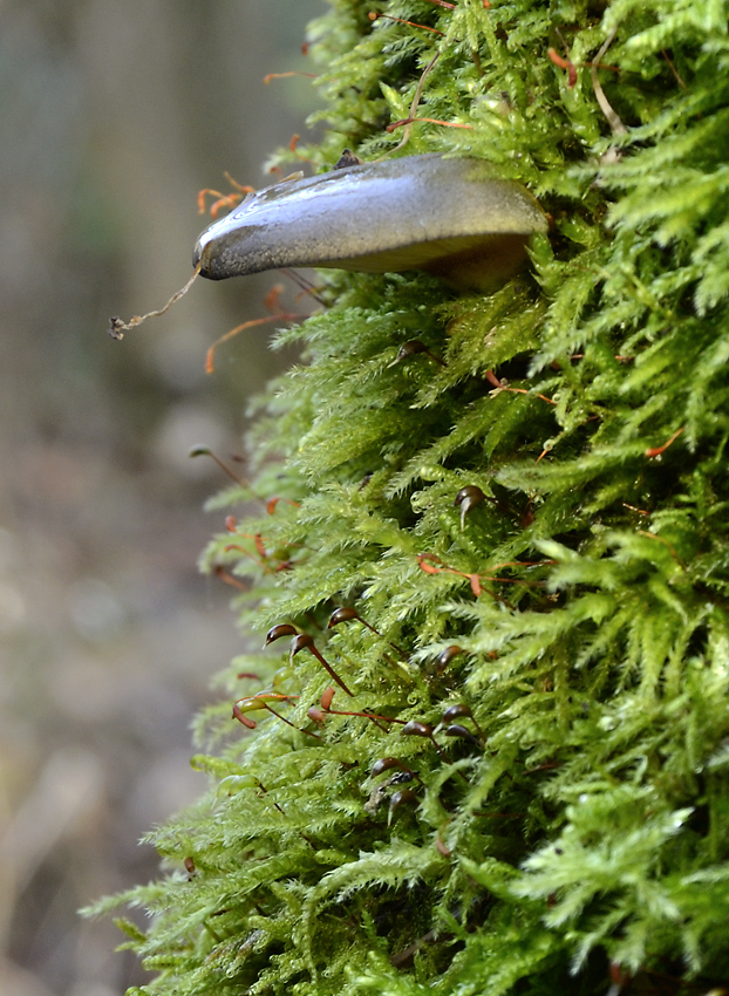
In this image, the depth of the mushroom cap is roughly 7.8 centimetres.
The estimated depth of the surface at (658, 74) from the camera is 8.2 centimetres.
Measured from the camera, the closer of the surface at (336, 348) and the surface at (695, 7) is the surface at (695, 7).
From the lens, the surface at (533, 70) is about 8.7 centimetres away.
The distance of the mushroom cap @ (380, 224) from the surface at (336, 348) is about 2.5 centimetres.
The distance of the surface at (533, 70) from the surface at (695, 7) is about 1.6 centimetres.
